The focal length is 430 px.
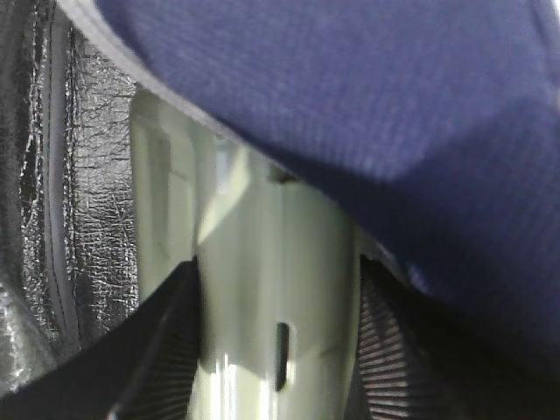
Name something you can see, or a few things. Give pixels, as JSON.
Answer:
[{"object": "lunch box", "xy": [272, 263]}]

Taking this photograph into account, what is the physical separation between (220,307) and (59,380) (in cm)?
3.7

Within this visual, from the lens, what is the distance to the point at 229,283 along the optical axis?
0.307 feet

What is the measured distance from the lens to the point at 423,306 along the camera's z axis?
0.295ft

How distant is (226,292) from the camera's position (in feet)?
0.31

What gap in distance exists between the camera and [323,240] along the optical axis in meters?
0.09

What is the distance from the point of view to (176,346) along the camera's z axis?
88 millimetres

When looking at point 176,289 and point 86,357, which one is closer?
point 86,357

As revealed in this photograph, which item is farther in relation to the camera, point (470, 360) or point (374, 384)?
point (374, 384)

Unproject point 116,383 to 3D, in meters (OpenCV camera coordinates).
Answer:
(-0.025, 0.028, 0.064)

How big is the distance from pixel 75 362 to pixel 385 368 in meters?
0.06

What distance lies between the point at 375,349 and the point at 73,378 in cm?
6.1

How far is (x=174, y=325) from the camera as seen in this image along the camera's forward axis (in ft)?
0.28

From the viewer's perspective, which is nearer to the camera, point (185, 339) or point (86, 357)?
point (86, 357)

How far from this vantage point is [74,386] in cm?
6.3

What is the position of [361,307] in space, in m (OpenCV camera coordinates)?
(0.019, 0.028, 0.105)

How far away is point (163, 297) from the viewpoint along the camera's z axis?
9.3cm
